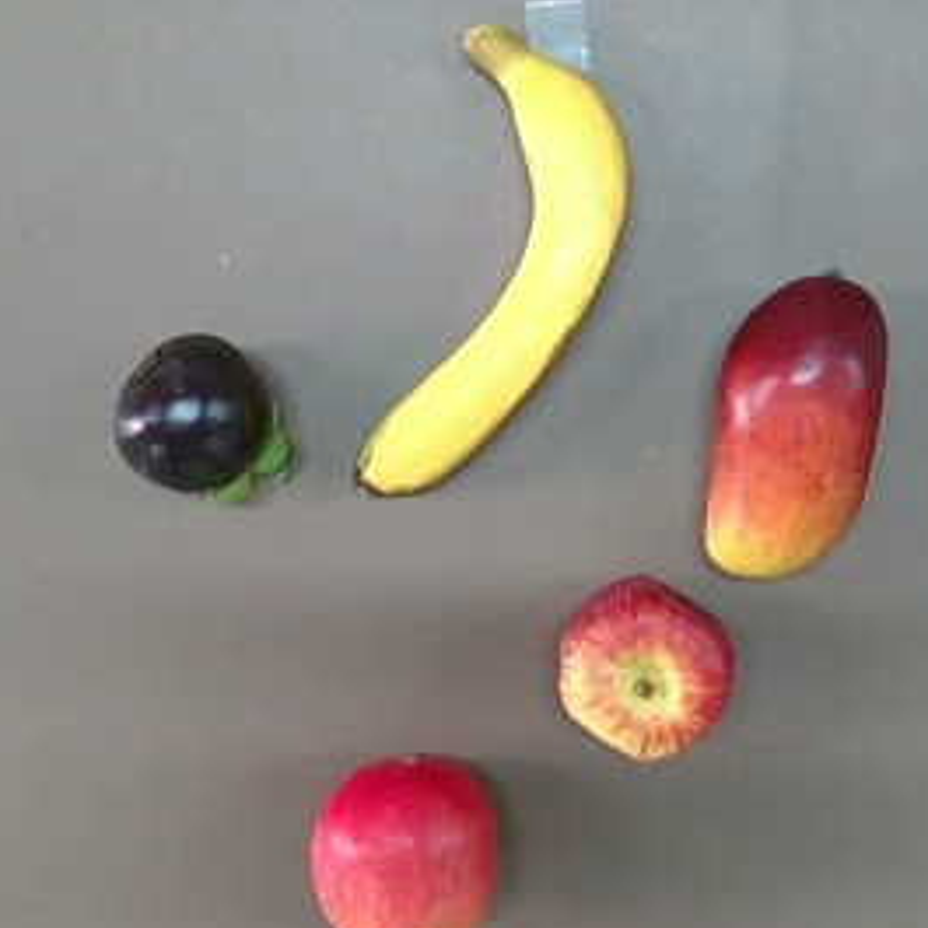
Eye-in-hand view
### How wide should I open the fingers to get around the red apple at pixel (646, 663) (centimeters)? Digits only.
6.8

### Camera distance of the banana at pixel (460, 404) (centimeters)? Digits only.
52.7

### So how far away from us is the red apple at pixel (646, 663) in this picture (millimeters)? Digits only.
517

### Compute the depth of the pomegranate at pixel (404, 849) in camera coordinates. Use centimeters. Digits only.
52.1

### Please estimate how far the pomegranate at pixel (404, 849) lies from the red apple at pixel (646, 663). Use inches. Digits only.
4.6

